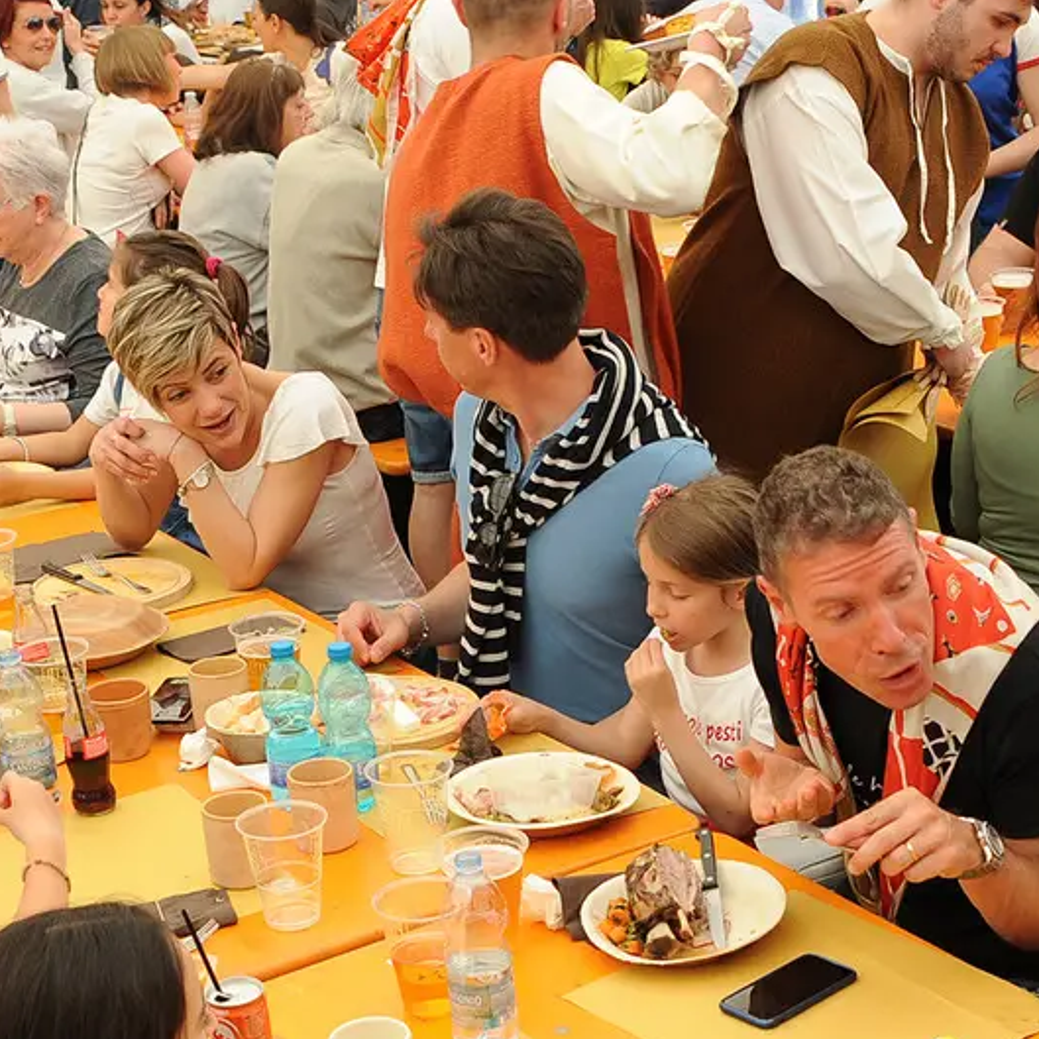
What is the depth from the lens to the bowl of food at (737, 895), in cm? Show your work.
Edges: (583, 929), (787, 901)
Actual size across the view: about 27.5 cm
Size in pixels = sqrt((787 - 583)^2 + (929 - 901)^2) = 206 px
Focal length: about 2190 px
Depth = focal length * actual size / size in pixels = 2190 * 27.5 / 206 = 292.4 cm
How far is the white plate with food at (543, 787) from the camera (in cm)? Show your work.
Edges: (449, 808), (636, 778)
Actual size across the view: about 29.2 cm
Size in pixels = sqrt((636 - 449)^2 + (808 - 778)^2) = 189 px
Depth = focal length * actual size / size in pixels = 2190 * 29.2 / 189 = 338.3 cm
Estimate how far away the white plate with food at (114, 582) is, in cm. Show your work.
Edges: (37, 581), (187, 592)
Actual size across the view: about 30.5 cm
Size in pixels = sqrt((187 - 37)^2 + (592 - 581)^2) = 150 px
Depth = focal length * actual size / size in pixels = 2190 * 30.5 / 150 = 445.3 cm
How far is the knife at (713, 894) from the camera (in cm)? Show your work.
Edges: (704, 825), (718, 946)
Actual size across the view: about 16.0 cm
Size in pixels = sqrt((718 - 704)^2 + (946 - 825)^2) = 122 px
Depth = focal length * actual size / size in pixels = 2190 * 16.0 / 122 = 287.2 cm
